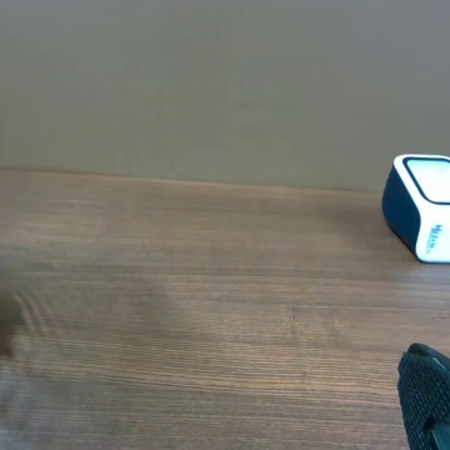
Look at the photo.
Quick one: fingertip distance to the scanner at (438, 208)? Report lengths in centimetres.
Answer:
44.5 centimetres away.
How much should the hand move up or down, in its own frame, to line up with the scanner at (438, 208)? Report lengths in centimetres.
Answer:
It's 10.5 centimetres down in the gripper's frame.
